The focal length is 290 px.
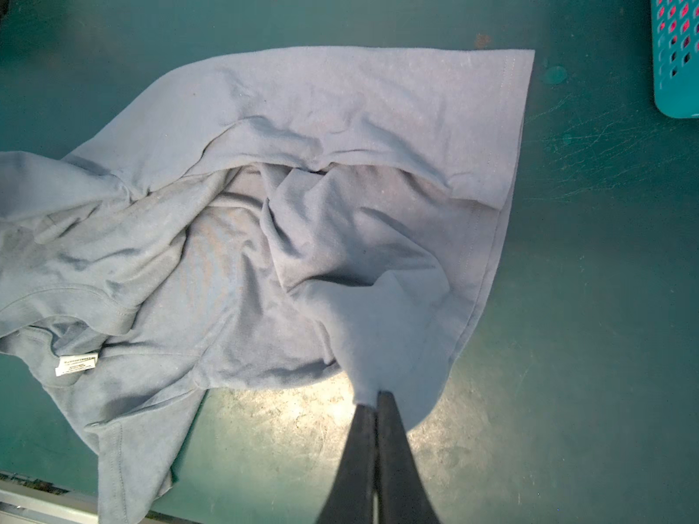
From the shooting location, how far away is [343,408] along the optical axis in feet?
0.859

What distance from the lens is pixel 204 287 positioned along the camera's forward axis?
284mm

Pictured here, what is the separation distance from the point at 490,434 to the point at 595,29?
12.89 inches

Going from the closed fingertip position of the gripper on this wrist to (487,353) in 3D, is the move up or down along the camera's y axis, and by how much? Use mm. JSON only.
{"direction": "down", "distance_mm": 25}

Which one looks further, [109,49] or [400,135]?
[109,49]

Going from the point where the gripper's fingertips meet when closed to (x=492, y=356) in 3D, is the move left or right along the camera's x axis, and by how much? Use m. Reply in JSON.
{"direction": "right", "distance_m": 0.112}

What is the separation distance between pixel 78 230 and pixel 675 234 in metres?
0.522

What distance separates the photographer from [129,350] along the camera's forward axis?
0.297 metres

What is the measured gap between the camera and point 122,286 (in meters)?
0.287

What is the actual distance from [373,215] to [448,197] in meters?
0.062

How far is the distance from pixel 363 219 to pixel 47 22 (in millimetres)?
437

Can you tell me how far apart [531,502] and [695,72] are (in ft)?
0.998

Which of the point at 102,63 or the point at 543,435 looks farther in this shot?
the point at 102,63

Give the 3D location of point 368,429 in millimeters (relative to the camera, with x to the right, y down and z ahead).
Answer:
(5, 40, 78)

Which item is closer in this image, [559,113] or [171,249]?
[559,113]

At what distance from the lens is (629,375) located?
0.215 m

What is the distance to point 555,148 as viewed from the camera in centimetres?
22.9

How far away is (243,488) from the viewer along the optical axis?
0.280 meters

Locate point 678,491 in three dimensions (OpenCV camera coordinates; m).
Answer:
(0.241, 0.157, 0.207)

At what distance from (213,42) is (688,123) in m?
0.432

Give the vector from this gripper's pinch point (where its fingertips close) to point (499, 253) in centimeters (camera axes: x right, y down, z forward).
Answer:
(11.8, -5.2, 13.6)

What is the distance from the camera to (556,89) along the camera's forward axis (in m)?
0.229

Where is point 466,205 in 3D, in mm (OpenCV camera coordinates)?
(96, -44, 230)

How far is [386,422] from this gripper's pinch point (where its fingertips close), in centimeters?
1.8

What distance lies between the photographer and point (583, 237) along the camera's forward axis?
22.3cm
